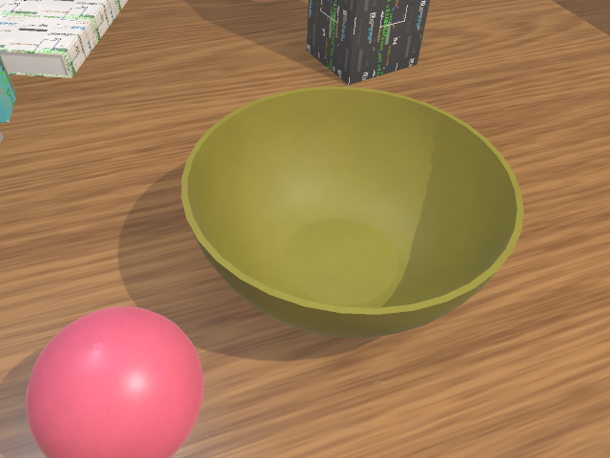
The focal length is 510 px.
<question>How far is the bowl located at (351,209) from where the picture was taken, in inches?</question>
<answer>About 12.8 inches.</answer>
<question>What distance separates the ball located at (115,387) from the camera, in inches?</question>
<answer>Estimated at 7.0 inches.</answer>
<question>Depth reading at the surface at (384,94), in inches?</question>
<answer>I'd estimate 12.1 inches.</answer>
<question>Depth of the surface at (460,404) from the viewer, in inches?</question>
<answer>That's 9.6 inches.</answer>
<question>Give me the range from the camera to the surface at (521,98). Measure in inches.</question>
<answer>It's 17.1 inches away.</answer>
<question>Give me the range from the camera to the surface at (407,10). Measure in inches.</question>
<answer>I'd estimate 16.5 inches.</answer>
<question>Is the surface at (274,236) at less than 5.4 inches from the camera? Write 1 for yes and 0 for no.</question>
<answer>0</answer>
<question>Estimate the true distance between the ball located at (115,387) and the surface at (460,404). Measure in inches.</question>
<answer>6.2 inches or so.</answer>
